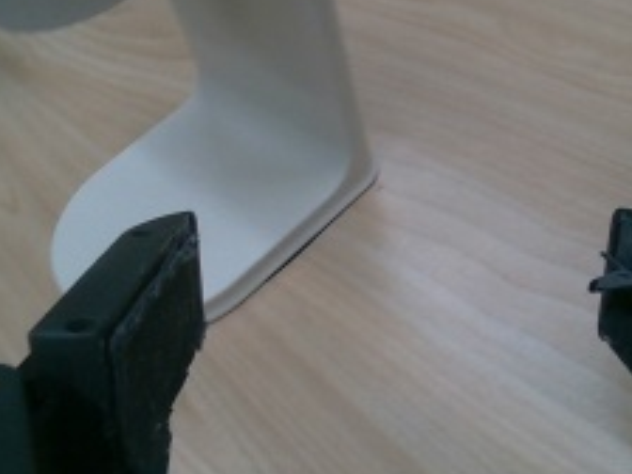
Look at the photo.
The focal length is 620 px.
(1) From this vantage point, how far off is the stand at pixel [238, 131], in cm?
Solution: Depth: 27.5 cm.
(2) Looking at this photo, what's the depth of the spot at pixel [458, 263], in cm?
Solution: It's roughly 22.4 cm from the lens.
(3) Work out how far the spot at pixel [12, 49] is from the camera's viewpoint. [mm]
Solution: Around 390 mm.
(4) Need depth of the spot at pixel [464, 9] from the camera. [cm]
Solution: It's about 31.4 cm away.
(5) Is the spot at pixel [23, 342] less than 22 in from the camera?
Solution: Yes.
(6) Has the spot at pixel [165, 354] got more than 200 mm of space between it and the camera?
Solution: No.
